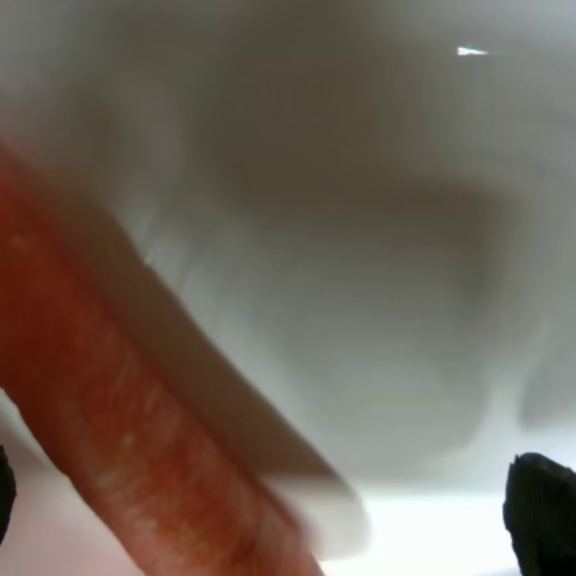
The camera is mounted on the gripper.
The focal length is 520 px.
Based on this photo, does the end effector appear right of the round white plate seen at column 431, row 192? no
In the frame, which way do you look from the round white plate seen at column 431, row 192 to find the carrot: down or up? down
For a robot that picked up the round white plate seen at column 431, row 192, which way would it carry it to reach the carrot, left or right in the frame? left
